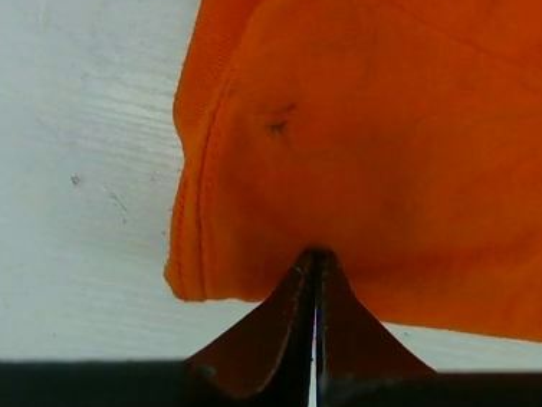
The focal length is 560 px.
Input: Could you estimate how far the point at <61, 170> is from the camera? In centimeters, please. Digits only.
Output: 16
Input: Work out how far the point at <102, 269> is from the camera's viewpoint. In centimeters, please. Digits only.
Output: 17
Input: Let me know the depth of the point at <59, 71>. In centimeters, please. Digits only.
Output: 14
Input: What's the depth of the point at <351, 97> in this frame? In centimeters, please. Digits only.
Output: 12
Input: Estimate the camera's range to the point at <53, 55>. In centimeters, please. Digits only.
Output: 14
